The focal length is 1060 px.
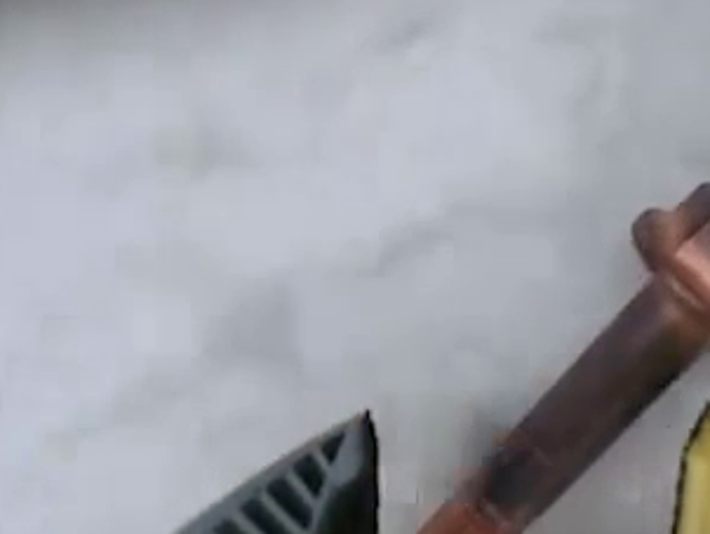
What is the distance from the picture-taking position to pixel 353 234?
0.432 feet

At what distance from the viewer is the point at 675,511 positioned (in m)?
0.131

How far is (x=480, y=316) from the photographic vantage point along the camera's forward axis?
131 millimetres

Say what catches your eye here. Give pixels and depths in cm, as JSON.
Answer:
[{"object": "copper bolt", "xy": [605, 379], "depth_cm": 12.1}]

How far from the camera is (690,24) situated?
11.5 centimetres

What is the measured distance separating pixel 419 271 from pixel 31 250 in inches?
2.02

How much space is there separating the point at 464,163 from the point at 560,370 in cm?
2.9

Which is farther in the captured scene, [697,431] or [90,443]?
[90,443]

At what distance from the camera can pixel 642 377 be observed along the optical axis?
0.119m

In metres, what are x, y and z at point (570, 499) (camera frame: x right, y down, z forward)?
(0.028, 0.030, 0.136)

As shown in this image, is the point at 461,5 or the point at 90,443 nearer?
the point at 461,5

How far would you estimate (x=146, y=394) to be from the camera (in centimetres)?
14.6

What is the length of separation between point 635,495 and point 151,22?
0.275ft

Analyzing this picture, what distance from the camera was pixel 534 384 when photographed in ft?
0.433

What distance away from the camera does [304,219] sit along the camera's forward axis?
0.436ft

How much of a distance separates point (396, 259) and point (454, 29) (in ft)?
0.095

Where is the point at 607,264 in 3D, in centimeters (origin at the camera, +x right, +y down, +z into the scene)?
(3.0, 0.0, 12.5)

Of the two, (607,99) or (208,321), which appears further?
(208,321)
